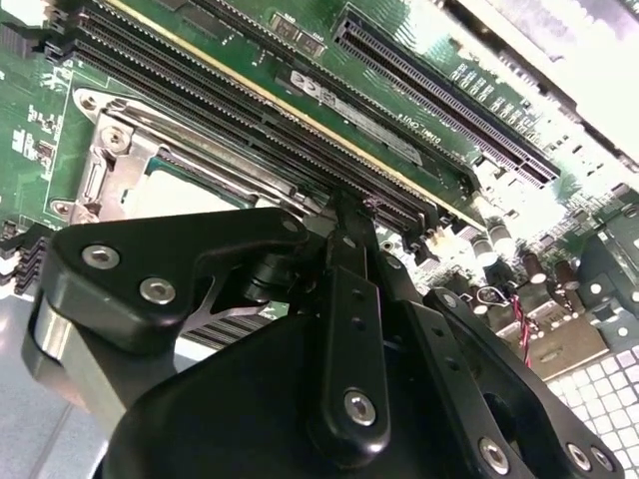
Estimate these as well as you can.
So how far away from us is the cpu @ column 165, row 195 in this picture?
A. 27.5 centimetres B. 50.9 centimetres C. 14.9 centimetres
C
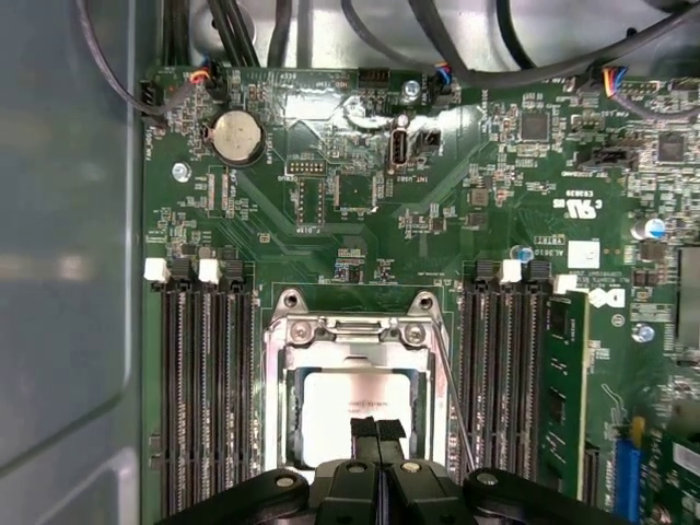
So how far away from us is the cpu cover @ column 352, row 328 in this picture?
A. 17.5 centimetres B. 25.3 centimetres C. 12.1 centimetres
A
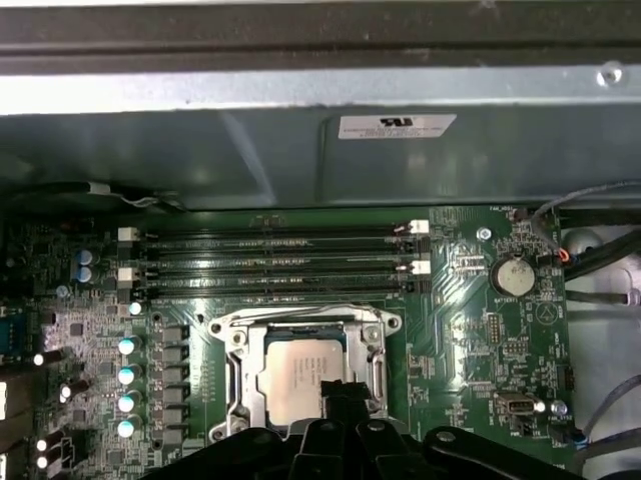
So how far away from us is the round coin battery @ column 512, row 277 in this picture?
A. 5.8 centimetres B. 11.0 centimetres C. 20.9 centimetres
C
